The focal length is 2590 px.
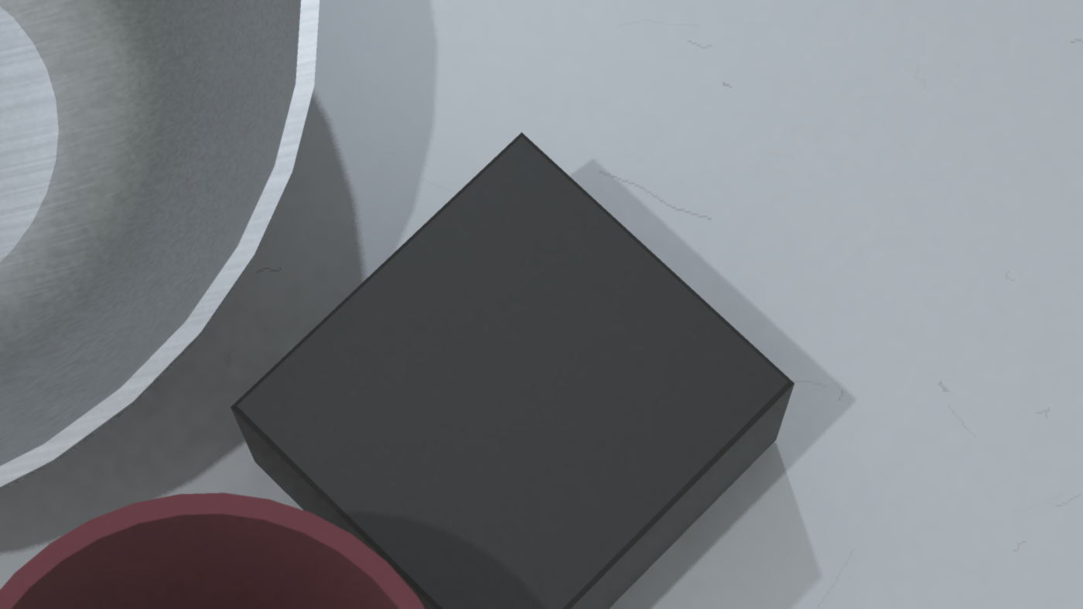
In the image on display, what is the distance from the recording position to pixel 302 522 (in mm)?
360

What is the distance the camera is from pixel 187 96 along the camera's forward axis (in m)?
0.46

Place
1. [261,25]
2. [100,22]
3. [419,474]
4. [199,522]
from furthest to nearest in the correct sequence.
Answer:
[100,22], [261,25], [419,474], [199,522]

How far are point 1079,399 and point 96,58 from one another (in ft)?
0.61

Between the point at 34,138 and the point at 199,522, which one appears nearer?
the point at 199,522

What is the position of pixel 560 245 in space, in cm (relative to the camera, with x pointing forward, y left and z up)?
(42.6, -0.3, 1.0)

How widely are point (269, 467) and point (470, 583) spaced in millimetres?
51

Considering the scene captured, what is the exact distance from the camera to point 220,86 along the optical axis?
45.3 centimetres

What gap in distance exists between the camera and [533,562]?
410 mm

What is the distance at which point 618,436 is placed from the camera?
1.366 ft

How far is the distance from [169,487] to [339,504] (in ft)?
0.17

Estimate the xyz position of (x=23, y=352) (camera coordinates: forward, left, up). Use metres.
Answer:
(0.450, 0.090, -0.008)

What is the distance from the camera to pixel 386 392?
419mm

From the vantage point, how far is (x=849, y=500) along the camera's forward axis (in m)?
0.45

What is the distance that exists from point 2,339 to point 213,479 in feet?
0.15

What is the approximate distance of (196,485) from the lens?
45.3 centimetres

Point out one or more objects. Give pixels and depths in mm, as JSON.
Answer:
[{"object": "box", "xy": [517, 401], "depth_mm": 418}]

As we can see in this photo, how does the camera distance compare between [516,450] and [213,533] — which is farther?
[516,450]
